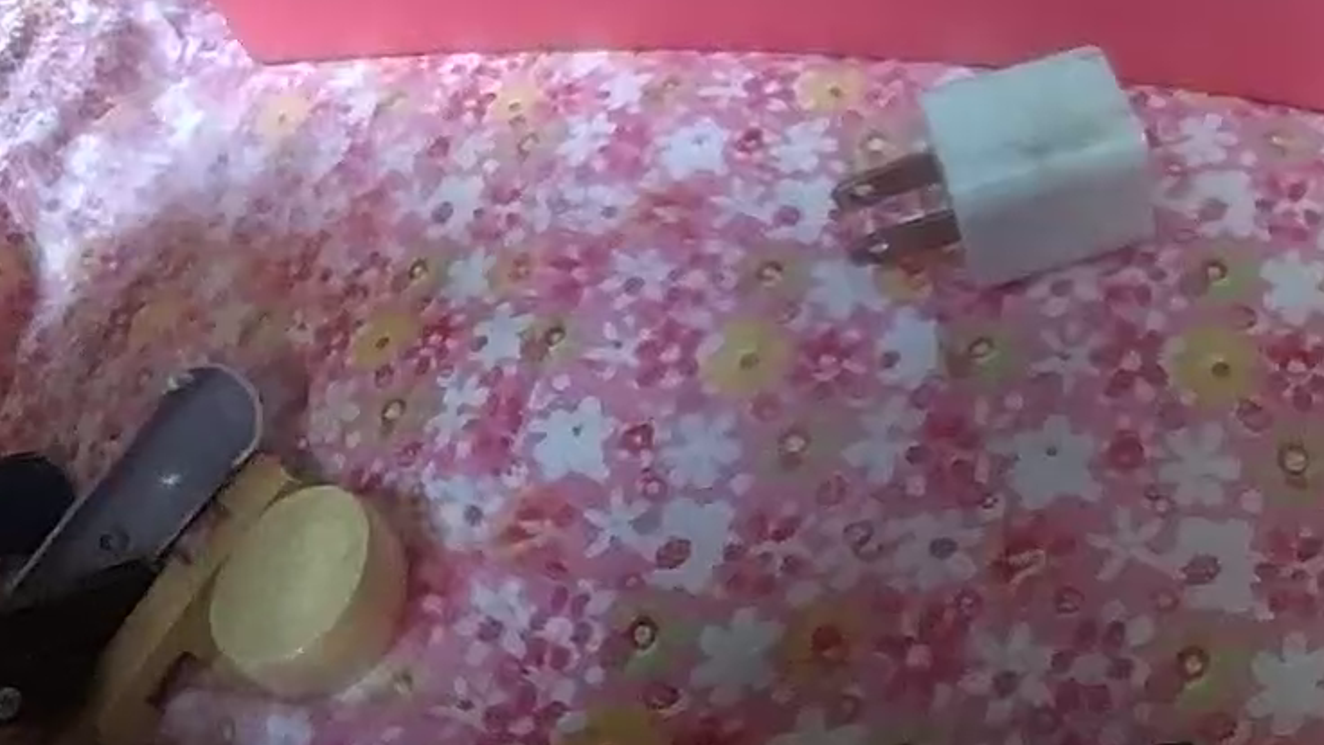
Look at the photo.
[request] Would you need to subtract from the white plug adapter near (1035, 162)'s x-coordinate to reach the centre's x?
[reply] yes
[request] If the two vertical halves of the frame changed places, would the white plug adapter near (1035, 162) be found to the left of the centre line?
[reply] yes
